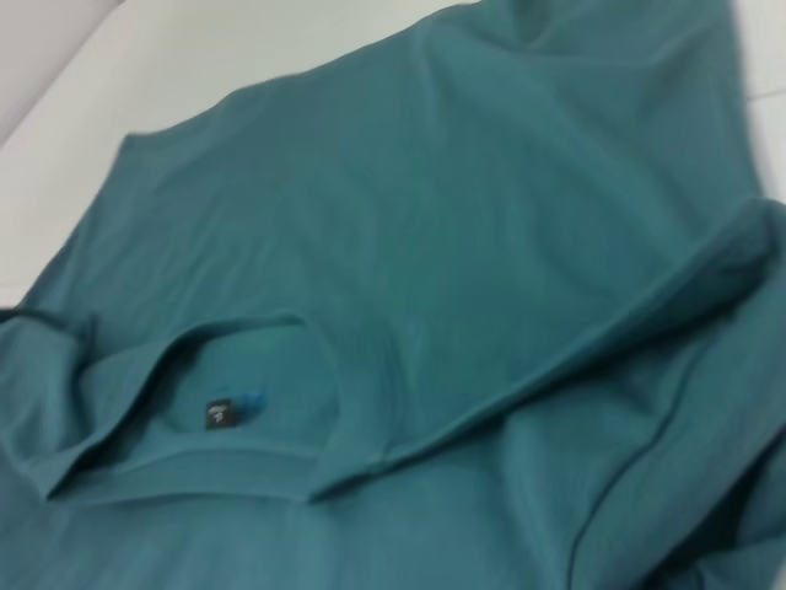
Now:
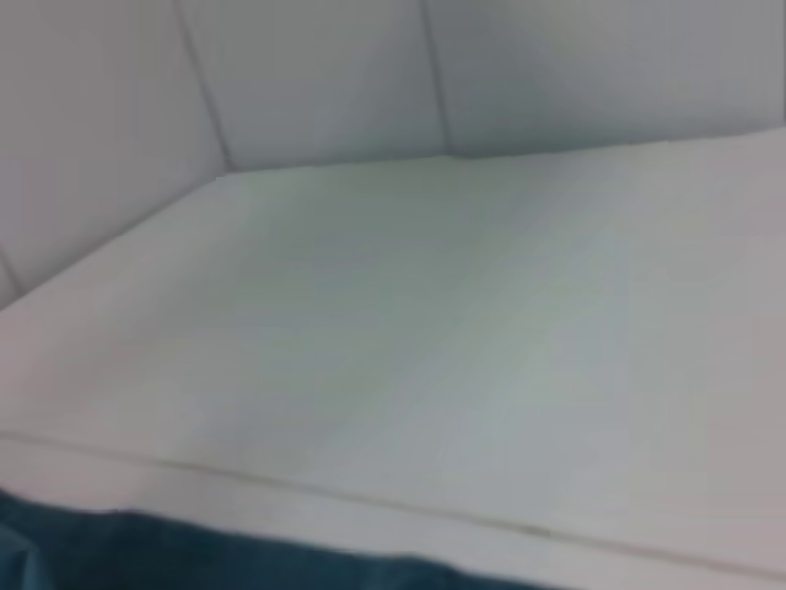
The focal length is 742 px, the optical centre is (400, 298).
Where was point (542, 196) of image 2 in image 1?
out of view
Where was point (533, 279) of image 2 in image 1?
out of view
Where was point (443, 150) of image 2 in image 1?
out of view
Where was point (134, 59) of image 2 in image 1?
out of view
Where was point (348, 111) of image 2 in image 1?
out of view
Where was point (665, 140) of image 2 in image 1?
out of view
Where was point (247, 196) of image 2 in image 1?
[143, 17]
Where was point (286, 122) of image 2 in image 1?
out of view
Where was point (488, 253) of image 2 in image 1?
out of view
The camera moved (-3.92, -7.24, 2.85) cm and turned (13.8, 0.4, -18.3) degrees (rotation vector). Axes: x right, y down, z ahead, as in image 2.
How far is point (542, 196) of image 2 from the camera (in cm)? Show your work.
Same point in image 1: out of view, so can't triangulate
Depth ≈ 77.2 cm
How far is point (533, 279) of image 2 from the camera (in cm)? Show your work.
Same point in image 1: out of view, so can't triangulate
Depth ≈ 61.4 cm
